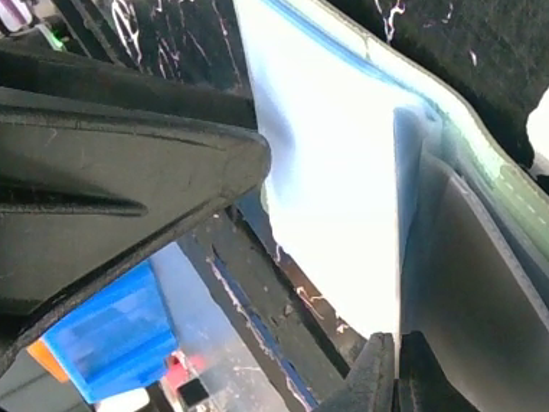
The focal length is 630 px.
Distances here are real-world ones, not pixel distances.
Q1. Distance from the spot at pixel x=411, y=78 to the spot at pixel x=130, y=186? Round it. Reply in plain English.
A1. Straight-line distance, the spot at pixel x=130, y=186 to the spot at pixel x=411, y=78: 8 centimetres.

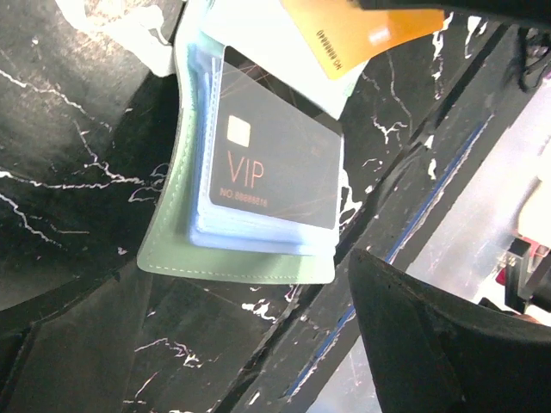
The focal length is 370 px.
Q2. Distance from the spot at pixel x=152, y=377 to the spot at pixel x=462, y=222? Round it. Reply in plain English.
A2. Straight-line distance, the spot at pixel x=462, y=222 to the spot at pixel x=152, y=377: 38 centimetres.

